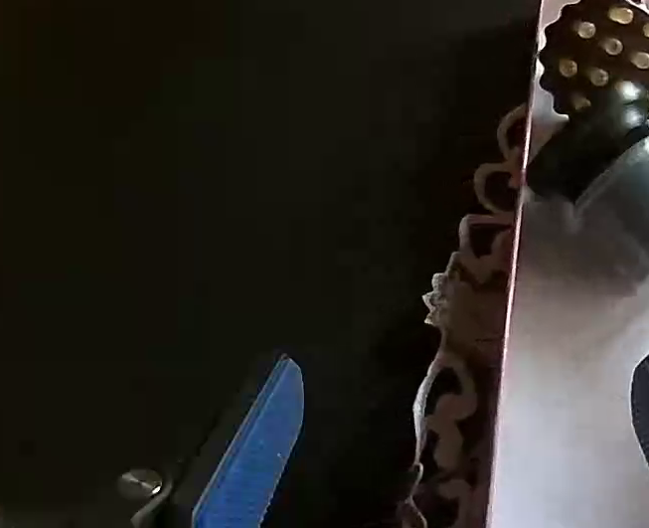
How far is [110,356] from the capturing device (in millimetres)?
203

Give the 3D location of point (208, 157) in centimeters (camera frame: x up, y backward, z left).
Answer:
(4.3, -25.2, 5.0)

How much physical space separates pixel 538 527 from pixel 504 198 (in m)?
0.127

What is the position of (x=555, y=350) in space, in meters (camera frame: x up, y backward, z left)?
(-0.031, -0.196, -0.077)

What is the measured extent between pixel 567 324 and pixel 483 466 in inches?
2.63

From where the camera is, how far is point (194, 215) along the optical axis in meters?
0.236

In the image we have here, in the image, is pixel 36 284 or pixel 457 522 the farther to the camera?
pixel 36 284

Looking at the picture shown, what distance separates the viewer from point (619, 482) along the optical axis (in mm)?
168

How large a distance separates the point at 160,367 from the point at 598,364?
14.8 centimetres

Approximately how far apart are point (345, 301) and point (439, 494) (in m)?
0.074

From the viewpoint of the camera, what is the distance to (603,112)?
0.635 ft

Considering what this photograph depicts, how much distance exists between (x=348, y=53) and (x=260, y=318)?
0.488 ft

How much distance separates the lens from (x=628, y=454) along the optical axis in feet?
0.568

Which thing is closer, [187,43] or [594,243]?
[594,243]

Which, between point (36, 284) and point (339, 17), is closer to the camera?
point (36, 284)

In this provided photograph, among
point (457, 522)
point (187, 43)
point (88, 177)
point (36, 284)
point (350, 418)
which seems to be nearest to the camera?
point (457, 522)

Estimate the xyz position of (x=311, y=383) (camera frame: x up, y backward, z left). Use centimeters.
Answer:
(-3.9, -19.7, 0.5)

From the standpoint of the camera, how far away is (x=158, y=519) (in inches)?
3.10

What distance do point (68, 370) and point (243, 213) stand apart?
0.090 m

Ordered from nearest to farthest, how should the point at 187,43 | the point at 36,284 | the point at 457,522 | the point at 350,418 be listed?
the point at 457,522 → the point at 350,418 → the point at 36,284 → the point at 187,43

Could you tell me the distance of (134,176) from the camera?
24.7 cm

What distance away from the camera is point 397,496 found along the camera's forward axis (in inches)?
6.89

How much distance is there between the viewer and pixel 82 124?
26.6 centimetres
